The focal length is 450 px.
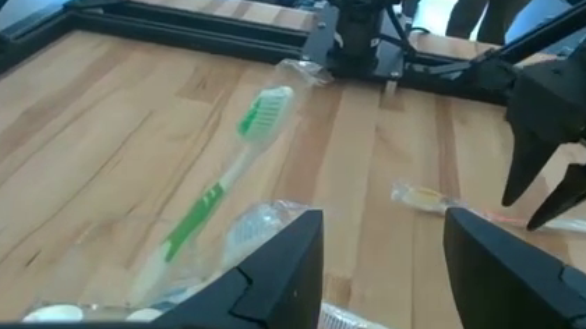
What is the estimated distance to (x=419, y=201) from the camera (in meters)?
0.397

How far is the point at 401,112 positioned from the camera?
19.93 inches

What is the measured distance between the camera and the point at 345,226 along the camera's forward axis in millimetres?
372

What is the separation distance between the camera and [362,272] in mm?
337

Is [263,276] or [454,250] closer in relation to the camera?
[263,276]

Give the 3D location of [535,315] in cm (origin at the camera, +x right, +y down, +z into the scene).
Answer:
(3.6, 2.2, 6.3)

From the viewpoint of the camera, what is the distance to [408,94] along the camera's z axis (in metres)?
0.538

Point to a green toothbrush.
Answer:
(229, 172)

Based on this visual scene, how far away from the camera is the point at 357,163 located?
1.418ft

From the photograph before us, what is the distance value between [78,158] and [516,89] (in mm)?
364

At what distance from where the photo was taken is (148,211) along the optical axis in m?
0.376

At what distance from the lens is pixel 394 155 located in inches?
17.50

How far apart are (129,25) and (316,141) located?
31.0 cm

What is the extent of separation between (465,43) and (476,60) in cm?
14.9

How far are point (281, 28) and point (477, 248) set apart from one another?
57.3cm

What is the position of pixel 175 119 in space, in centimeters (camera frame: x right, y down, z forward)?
(-11.7, -4.6, 47.2)

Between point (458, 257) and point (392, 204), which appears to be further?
point (392, 204)

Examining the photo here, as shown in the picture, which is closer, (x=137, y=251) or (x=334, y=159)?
(x=137, y=251)
